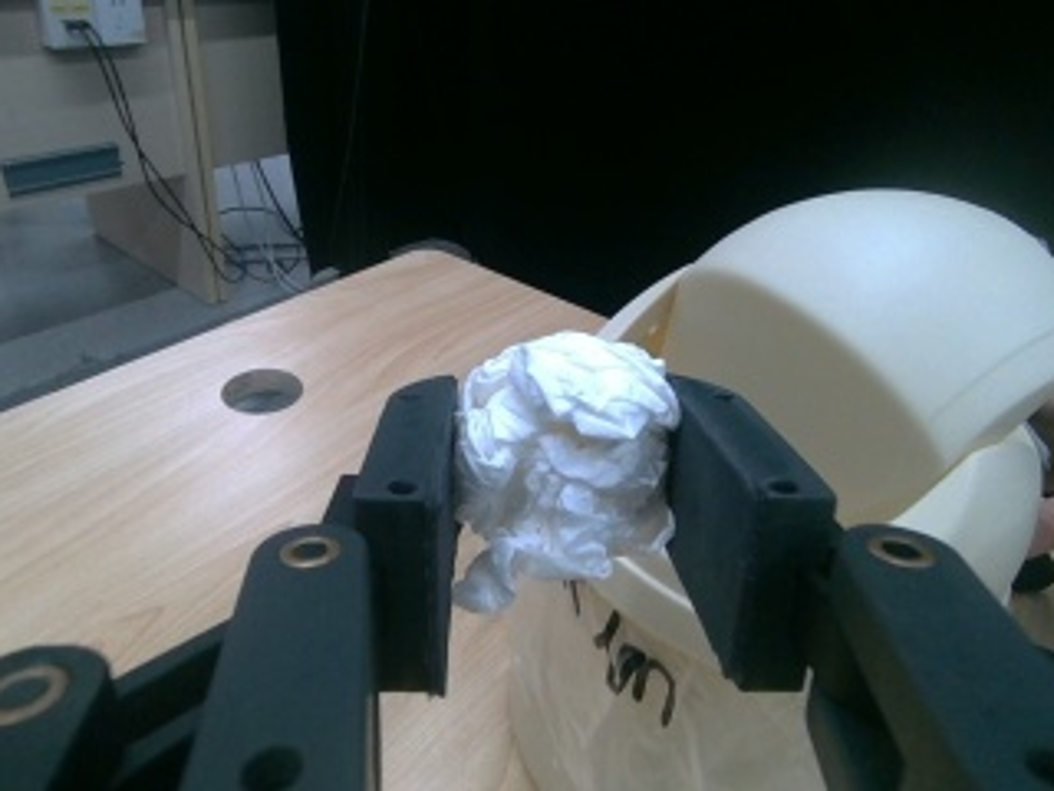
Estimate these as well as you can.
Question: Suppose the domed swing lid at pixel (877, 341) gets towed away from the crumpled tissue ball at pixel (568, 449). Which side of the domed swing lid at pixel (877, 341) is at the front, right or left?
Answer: right

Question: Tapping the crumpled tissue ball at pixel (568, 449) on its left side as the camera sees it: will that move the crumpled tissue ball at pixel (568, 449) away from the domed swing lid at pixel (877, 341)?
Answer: no

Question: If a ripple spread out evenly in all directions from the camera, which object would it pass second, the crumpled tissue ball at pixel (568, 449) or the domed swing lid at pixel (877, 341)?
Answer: the domed swing lid

